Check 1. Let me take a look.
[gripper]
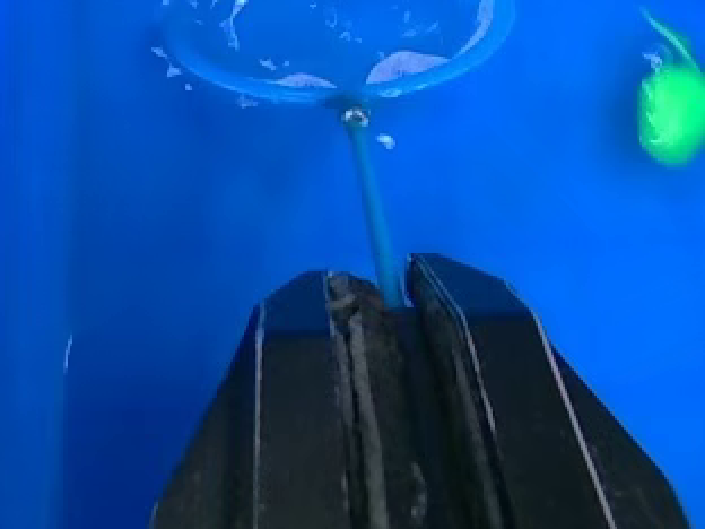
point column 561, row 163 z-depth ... 18.4 centimetres
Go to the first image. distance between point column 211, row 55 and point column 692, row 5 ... 11.2 centimetres
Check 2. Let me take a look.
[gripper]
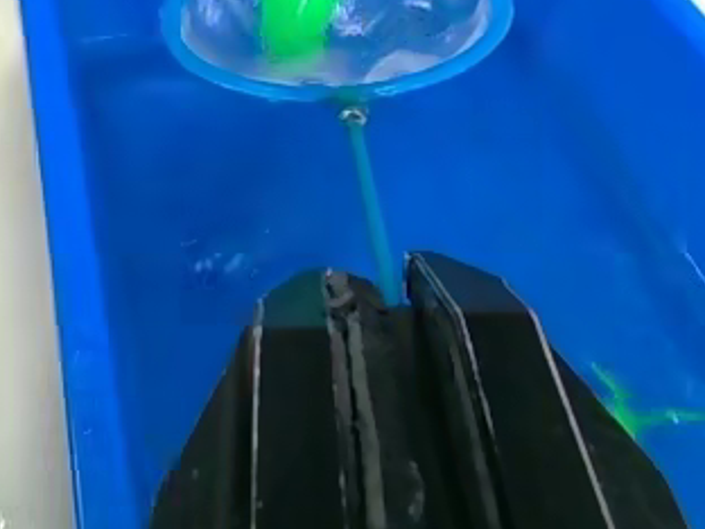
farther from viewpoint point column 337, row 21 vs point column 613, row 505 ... Point column 337, row 21
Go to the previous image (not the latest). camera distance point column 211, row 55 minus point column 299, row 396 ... 10.2 centimetres
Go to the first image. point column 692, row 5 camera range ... 20.2 centimetres
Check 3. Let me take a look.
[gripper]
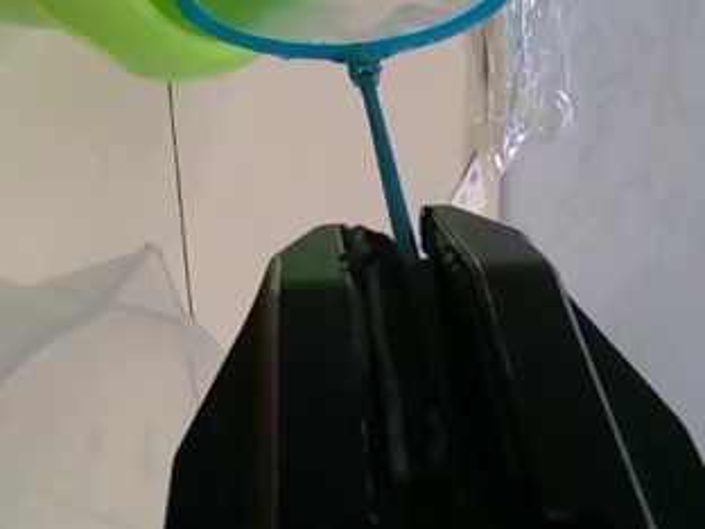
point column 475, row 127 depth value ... 58.7 centimetres
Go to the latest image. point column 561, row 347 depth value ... 6.7 centimetres
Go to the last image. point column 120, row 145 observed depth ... 29.2 centimetres
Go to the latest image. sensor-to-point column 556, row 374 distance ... 6.5 centimetres
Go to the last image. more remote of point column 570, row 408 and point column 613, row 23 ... Point column 613, row 23
